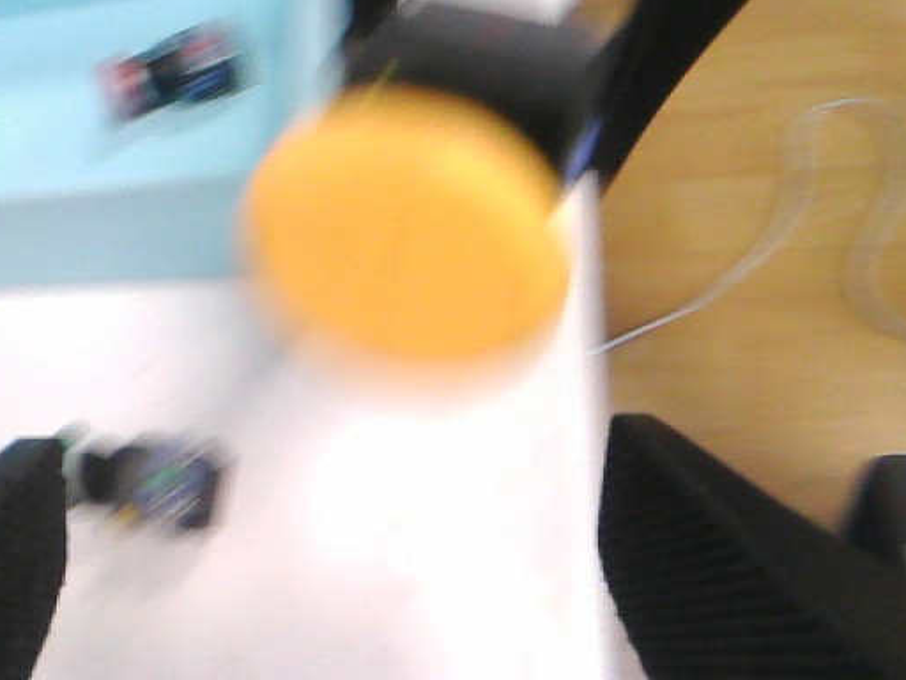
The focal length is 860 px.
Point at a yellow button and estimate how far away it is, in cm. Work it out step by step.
Pixel: (404, 232)
Edge pixels: (246, 221), (556, 221)
Apparent size = 556 - 246 = 310 px
True size ≈ 3.5 cm
Depth = focal length · true size / apparent size = 860 · 3.5 / 310 = 9.7 cm
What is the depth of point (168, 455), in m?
0.356
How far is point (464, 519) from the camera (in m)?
0.339
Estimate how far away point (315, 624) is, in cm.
33.5
